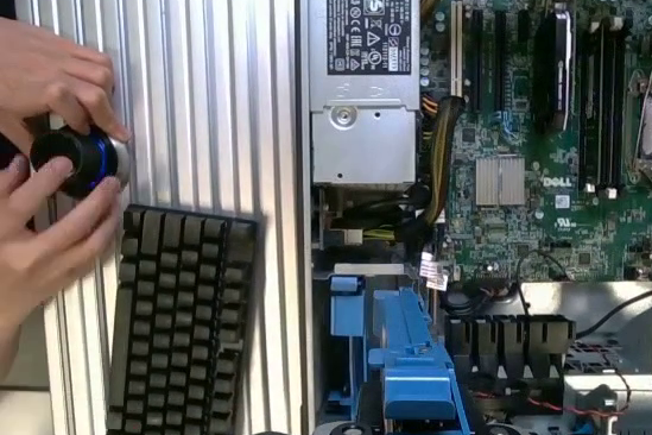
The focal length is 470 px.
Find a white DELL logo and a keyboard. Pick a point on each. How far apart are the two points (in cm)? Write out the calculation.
White DELL logo: at (550, 182), depth ≈ 43.2 cm
Keyboard: at (185, 266), depth ≈ 43.1 cm
Offset in the image plane ≈ 34.6 cm
Depth offset = 43.2 − 43.1 = 0.1 cm
Distance = √(offset in the image plane² + depth offset²) = √(34.6² + 0.1²) = 34.6 cm
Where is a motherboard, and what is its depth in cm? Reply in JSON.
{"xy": [606, 152], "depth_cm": 41.6}
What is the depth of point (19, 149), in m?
0.440
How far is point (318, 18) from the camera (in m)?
0.277
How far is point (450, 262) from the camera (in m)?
0.439
